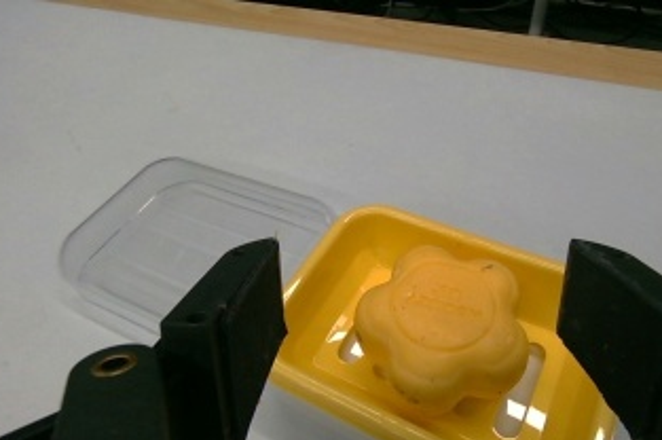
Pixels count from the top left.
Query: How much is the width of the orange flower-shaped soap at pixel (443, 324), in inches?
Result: 2.4 inches.
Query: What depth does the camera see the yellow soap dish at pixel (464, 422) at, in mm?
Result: 175 millimetres.
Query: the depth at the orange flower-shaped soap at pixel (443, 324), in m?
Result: 0.160 metres.
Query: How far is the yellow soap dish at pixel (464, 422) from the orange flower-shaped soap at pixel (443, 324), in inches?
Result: 1.7 inches.
